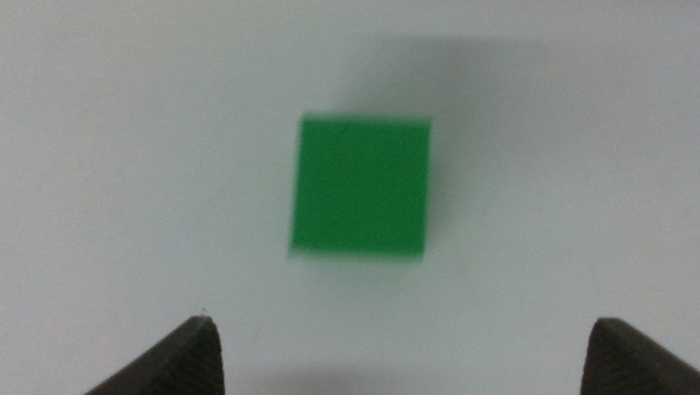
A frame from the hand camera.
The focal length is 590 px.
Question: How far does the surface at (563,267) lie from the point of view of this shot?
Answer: 26.0 cm

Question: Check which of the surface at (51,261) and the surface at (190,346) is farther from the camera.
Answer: the surface at (51,261)

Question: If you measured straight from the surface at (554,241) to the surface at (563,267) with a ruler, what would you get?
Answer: 1.2 cm

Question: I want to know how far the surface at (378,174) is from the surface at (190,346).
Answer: 12.1 cm

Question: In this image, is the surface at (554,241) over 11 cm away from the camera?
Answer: yes

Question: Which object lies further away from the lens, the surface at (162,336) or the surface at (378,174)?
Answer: the surface at (162,336)

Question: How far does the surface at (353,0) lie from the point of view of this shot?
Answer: 26.9 cm

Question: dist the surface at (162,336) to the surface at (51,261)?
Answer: 5.7 cm

